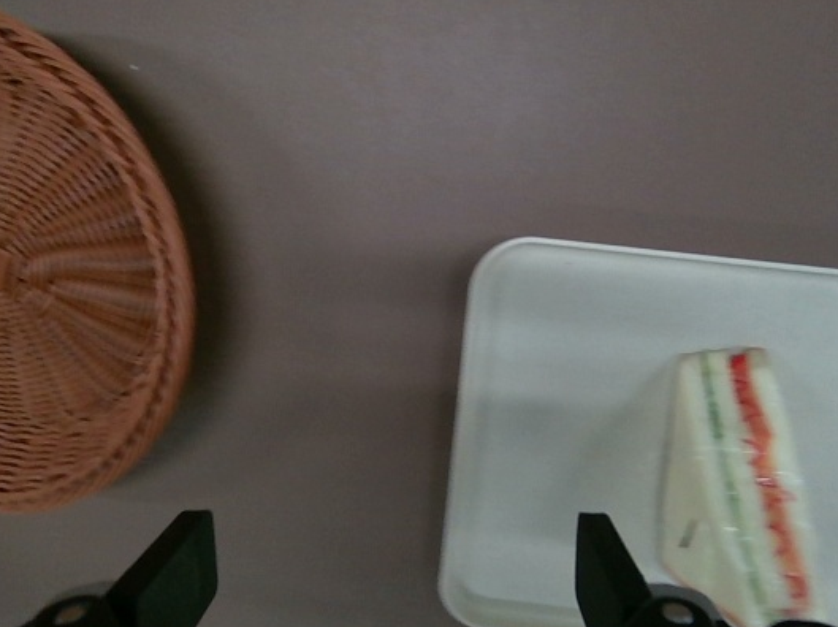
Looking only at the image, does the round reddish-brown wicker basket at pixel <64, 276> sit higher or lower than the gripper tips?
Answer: higher
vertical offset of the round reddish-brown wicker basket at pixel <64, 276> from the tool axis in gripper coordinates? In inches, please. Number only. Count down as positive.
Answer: -1.8
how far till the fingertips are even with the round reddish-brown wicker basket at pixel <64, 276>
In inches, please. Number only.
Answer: 8.7
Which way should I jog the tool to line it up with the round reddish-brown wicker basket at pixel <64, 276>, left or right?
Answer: left
